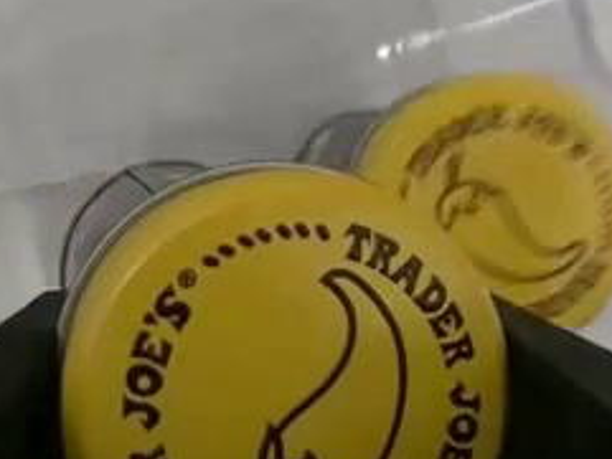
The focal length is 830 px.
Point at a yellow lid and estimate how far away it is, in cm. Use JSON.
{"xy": [285, 338], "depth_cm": 8.3}
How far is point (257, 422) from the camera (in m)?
0.082
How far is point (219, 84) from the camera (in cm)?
26.0
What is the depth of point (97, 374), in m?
0.081
